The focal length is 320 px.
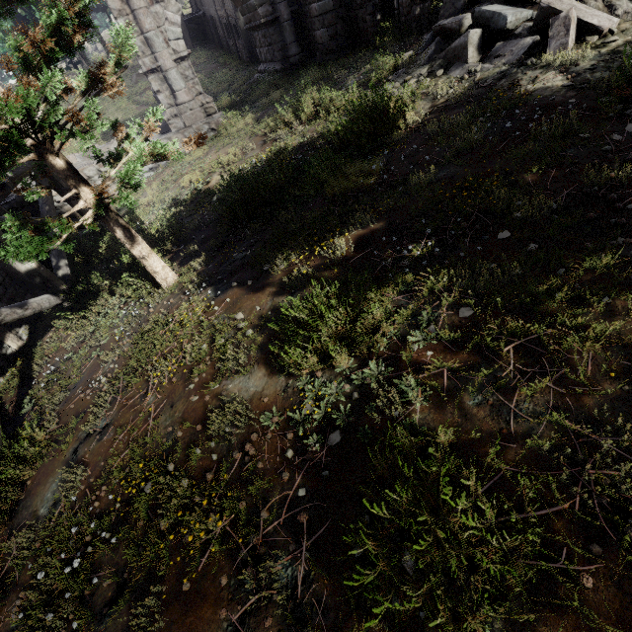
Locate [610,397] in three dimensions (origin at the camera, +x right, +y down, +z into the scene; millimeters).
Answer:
(1980, 547, 2123)

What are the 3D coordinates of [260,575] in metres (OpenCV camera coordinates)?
(-0.40, 1.86, 2.27)

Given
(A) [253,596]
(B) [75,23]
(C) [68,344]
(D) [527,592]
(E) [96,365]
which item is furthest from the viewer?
(C) [68,344]

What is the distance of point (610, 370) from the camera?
2203 millimetres

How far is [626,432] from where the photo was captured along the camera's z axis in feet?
6.52

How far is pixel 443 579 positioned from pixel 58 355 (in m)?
8.86

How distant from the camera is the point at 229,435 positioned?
3.19 metres

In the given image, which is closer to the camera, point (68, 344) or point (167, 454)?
point (167, 454)

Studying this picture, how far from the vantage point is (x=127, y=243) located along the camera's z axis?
5746mm

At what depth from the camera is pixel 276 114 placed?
37.2 feet

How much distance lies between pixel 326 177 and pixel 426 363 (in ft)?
14.6

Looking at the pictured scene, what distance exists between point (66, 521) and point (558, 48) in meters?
9.69

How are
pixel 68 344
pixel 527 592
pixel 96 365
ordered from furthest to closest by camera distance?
pixel 68 344 > pixel 96 365 > pixel 527 592

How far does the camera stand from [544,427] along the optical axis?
7.18 feet

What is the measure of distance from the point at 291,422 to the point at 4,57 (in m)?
5.21

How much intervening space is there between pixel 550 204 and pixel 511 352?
6.13 ft

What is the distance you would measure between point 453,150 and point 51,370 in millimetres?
9091

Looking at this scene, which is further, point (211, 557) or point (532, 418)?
point (211, 557)

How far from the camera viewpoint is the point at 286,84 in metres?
14.2

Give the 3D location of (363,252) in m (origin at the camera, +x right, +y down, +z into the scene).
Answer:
(0.63, -0.84, 4.16)

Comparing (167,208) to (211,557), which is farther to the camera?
(167,208)

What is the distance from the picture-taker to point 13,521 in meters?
4.04

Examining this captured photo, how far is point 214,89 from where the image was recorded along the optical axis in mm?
19906
